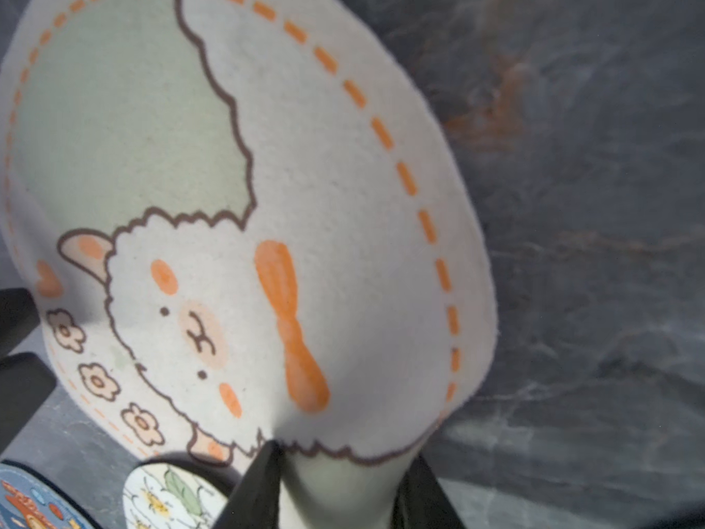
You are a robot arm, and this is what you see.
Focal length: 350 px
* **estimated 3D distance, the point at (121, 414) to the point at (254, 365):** 3.3 in.
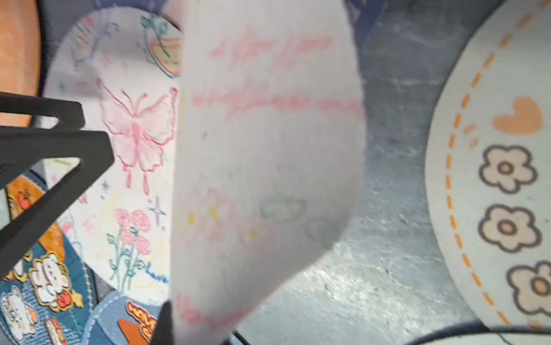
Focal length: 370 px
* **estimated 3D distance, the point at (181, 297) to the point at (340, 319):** 5.4 in.
